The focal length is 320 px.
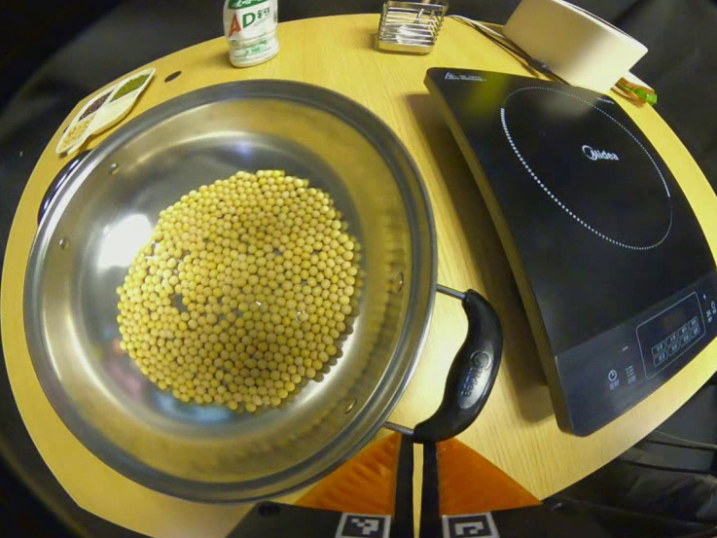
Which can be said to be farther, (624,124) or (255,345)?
(624,124)

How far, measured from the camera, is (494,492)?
6.6 cm

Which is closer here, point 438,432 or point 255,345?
point 438,432

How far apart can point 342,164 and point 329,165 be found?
1.2 cm

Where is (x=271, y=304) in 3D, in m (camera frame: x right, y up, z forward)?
(-0.057, -0.025, 0.196)

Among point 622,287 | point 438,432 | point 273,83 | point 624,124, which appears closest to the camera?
point 438,432

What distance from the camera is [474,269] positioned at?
218 millimetres

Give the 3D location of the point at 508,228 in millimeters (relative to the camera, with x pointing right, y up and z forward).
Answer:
(90, 30, 173)

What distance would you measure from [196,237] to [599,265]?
0.929ft

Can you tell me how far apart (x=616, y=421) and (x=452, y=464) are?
0.217 meters

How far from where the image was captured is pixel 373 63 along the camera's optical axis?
31.1cm

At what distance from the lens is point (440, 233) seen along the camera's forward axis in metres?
0.227

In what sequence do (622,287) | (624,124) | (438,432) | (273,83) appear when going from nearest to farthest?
(438,432), (622,287), (273,83), (624,124)

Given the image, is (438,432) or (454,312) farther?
(454,312)

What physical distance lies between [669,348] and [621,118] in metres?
0.287

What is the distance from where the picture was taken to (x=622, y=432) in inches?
6.57

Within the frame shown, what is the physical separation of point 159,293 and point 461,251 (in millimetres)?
226

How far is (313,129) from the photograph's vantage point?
205 mm

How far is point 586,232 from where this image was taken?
0.559ft

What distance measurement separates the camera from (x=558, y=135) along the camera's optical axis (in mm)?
199

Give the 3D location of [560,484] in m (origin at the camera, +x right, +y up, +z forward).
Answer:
(0.159, -0.204, 0.158)

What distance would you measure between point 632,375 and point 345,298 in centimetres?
20.8

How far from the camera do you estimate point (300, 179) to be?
0.730ft
